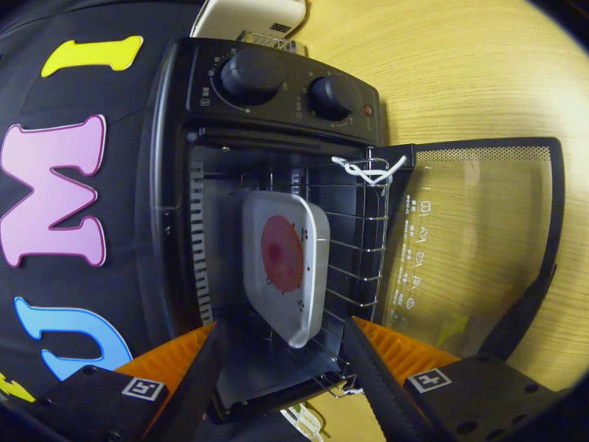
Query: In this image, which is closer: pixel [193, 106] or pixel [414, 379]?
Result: pixel [414, 379]
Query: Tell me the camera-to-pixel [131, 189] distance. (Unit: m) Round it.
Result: 0.46 metres
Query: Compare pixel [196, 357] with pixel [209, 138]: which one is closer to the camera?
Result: pixel [196, 357]
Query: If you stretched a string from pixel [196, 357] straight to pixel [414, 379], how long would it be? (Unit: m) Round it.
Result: 0.10 metres
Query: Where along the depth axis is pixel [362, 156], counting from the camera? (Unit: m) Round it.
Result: 0.19 metres
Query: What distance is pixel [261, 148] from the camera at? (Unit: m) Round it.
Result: 0.15 metres
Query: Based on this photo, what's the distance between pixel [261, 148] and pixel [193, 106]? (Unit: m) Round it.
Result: 0.05 metres
